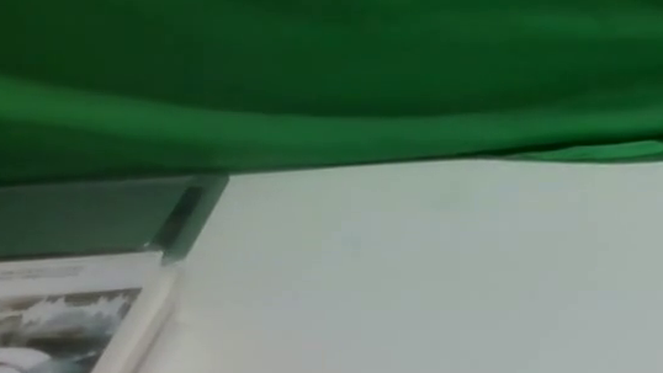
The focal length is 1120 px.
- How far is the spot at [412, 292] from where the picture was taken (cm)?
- Approximately 50.5 centimeters.
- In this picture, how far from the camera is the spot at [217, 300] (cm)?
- Roughly 53.0 centimeters from the viewpoint.
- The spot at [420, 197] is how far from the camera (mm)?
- The depth is 591 millimeters.
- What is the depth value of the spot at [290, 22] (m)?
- Around 0.635 meters.
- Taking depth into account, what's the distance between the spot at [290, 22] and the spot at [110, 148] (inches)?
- It's about 5.2 inches.
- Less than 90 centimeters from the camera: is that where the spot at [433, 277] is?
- yes
